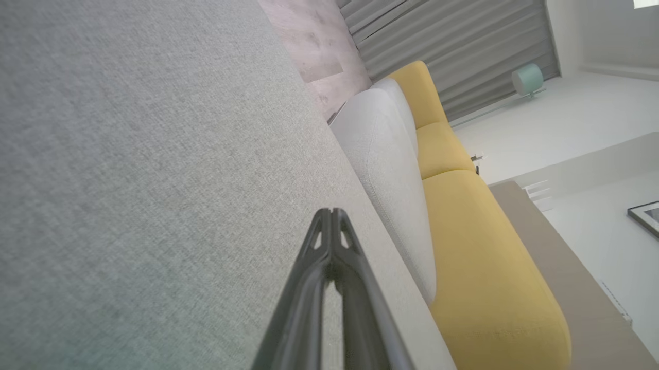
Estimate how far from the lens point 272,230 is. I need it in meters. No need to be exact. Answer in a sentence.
The distance between the lens and point 272,230 is 0.18 meters.

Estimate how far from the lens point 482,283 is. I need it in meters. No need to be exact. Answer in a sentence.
The distance between the lens and point 482,283 is 0.83 meters.

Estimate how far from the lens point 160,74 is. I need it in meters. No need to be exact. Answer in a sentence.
The distance between the lens and point 160,74 is 0.14 meters.

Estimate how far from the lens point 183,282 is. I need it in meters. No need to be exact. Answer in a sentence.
The distance between the lens and point 183,282 is 0.12 meters.

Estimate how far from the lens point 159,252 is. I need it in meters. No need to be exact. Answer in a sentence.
The distance between the lens and point 159,252 is 0.11 meters.

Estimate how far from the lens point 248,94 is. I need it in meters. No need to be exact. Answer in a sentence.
The distance between the lens and point 248,94 is 0.21 meters.

